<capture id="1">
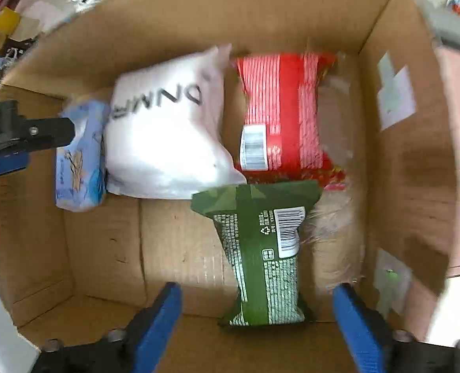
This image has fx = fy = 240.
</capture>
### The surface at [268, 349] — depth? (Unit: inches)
6.1 inches

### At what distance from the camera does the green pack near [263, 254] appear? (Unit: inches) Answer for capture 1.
5.6 inches

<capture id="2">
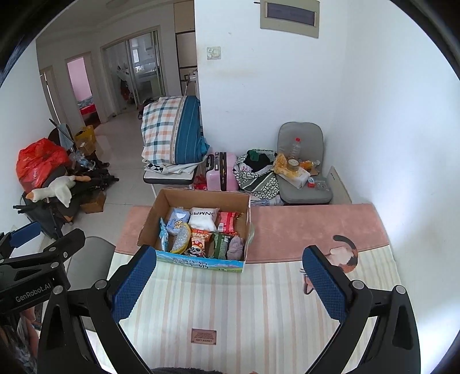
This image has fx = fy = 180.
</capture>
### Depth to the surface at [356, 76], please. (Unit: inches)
27.2 inches

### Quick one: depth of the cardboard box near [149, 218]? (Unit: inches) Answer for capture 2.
22.8 inches

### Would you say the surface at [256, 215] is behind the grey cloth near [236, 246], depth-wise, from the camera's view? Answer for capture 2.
Yes

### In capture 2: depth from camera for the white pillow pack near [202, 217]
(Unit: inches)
24.9 inches

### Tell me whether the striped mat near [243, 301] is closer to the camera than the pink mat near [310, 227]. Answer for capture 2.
Yes

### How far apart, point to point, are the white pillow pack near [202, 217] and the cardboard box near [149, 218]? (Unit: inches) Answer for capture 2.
7.7 inches

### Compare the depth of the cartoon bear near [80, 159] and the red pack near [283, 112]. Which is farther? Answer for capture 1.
The cartoon bear

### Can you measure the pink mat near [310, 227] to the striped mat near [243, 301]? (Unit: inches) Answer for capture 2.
15.5 inches

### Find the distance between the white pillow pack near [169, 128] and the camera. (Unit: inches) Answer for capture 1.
6.1 inches

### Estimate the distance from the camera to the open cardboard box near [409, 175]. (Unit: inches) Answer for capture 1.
4.3 inches

